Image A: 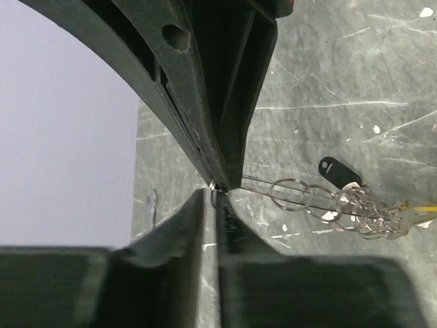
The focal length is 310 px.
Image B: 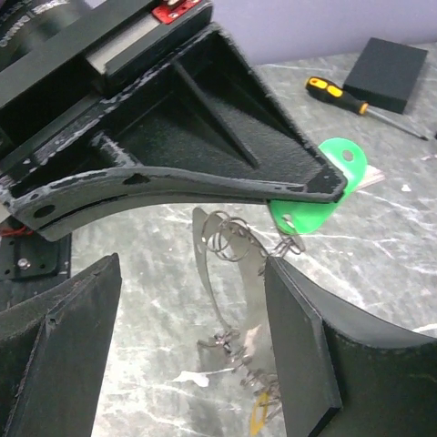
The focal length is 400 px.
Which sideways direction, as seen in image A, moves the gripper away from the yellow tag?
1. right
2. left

2.

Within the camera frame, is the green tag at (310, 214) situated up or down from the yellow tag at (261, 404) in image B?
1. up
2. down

1.

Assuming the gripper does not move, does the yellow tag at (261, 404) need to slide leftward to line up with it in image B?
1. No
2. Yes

2.

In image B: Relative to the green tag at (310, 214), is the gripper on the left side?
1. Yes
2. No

1.

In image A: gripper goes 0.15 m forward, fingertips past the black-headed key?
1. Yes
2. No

1.

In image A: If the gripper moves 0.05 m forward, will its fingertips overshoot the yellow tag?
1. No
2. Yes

2.

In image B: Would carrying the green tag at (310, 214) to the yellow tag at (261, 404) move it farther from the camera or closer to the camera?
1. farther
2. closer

1.

